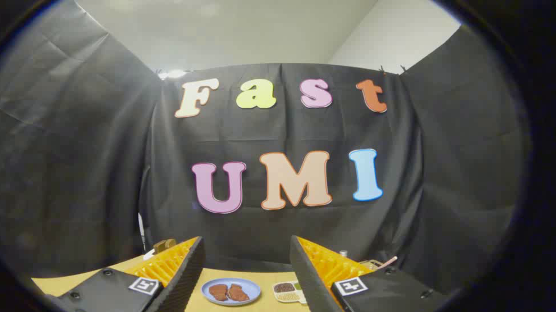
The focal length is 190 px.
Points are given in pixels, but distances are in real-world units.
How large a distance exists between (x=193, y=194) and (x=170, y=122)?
0.55 meters

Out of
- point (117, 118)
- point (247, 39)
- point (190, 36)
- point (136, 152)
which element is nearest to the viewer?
point (117, 118)

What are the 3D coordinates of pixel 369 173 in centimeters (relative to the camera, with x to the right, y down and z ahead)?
(44.8, 8.9, 82.7)

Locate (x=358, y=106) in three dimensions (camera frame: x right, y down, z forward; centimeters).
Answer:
(44.8, -31.6, 93.1)

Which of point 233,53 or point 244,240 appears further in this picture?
point 233,53

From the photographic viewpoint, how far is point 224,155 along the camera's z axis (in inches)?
37.03

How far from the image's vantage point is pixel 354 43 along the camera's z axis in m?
1.58

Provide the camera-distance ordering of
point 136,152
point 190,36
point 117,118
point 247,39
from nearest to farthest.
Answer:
point 117,118 → point 136,152 → point 190,36 → point 247,39

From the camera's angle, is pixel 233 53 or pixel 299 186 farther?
pixel 233 53

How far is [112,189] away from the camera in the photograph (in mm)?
659

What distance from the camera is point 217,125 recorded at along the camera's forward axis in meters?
0.99

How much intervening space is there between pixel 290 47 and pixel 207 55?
3.550 ft

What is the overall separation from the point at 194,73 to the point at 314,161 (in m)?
1.09

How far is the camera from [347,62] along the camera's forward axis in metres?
1.75

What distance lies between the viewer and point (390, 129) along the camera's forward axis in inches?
34.50

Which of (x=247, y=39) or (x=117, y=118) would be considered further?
(x=247, y=39)

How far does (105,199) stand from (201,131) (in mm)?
696

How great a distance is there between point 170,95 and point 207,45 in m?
1.26

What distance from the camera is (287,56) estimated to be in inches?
87.14

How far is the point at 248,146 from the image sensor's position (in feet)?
3.07

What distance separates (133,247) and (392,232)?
1.41 m

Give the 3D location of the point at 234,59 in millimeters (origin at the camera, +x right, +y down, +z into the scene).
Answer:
(-518, -1476, 2093)

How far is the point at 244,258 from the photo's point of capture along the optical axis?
808 mm
